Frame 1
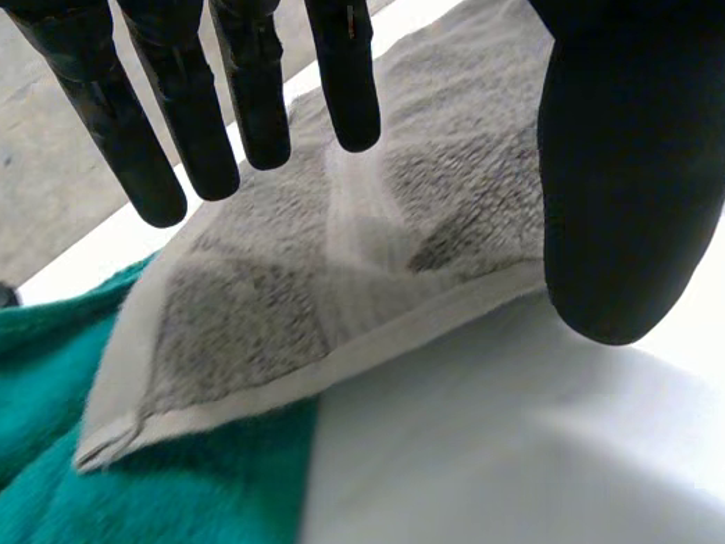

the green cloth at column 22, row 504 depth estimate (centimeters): 15
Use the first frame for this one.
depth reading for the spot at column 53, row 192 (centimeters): 55
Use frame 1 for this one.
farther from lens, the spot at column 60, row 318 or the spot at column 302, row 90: spot at column 302, row 90
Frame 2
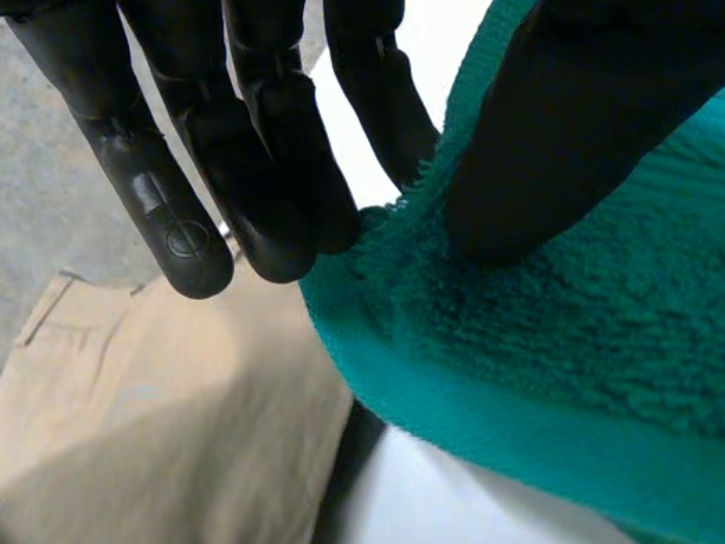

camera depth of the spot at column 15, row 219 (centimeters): 52
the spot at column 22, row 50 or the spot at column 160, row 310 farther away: spot at column 22, row 50
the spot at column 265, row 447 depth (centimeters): 19
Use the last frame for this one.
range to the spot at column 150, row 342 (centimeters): 25
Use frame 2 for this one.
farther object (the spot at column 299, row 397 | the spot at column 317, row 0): spot at column 317, row 0
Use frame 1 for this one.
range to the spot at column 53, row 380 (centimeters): 21
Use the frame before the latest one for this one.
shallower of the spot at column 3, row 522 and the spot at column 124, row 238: spot at column 3, row 522
